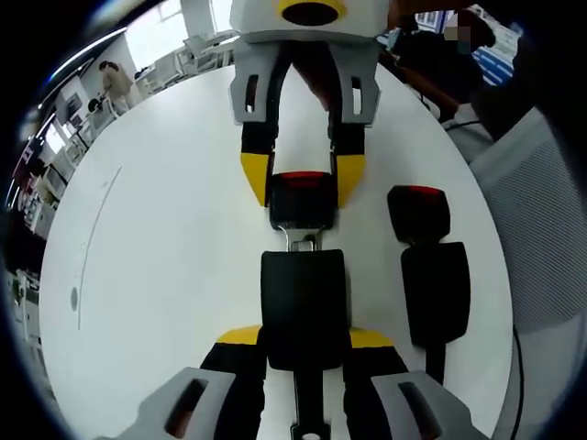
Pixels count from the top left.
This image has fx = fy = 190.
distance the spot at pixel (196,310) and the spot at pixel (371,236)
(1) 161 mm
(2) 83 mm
1

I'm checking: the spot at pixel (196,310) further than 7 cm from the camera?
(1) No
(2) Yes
2

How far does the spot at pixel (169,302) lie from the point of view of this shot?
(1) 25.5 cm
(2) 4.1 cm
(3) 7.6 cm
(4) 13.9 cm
4

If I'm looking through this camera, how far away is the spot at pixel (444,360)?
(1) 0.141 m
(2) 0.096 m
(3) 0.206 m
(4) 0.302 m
2

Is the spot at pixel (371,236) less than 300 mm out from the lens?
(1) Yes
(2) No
1

